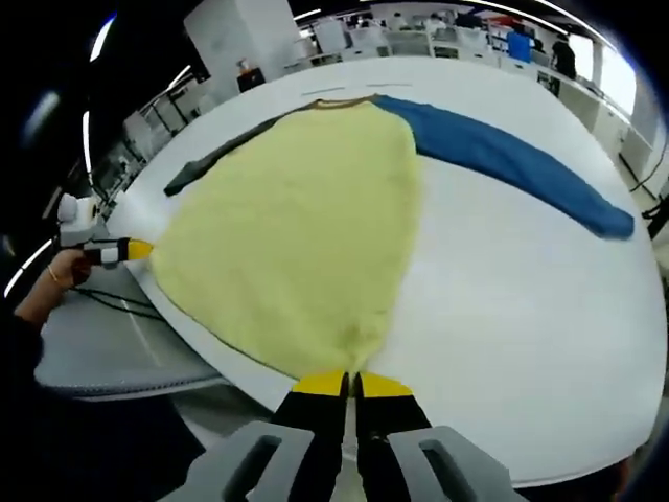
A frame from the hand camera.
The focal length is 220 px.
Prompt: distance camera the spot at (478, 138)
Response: 0.196 meters

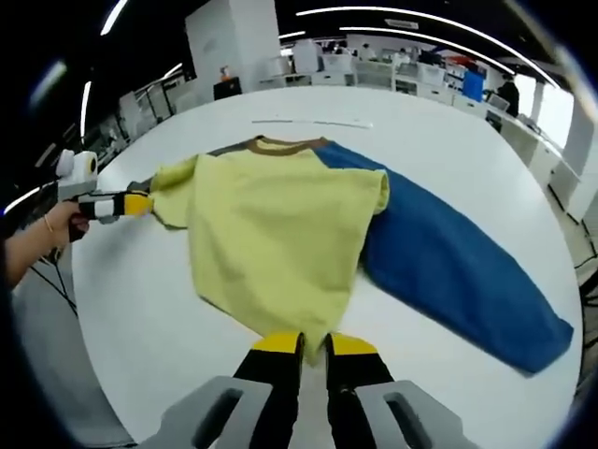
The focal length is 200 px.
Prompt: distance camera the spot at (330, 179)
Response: 0.174 meters

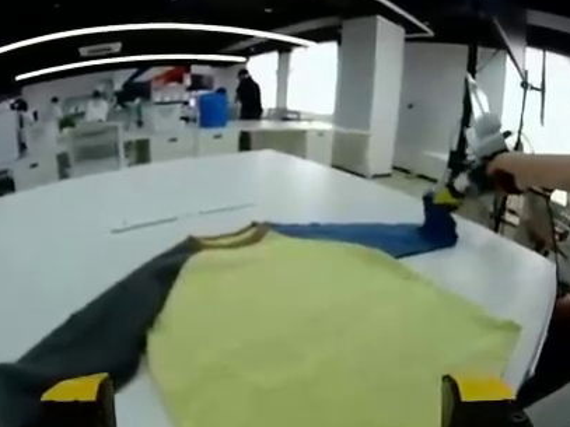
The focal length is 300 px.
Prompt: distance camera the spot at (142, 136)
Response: 2.162 meters

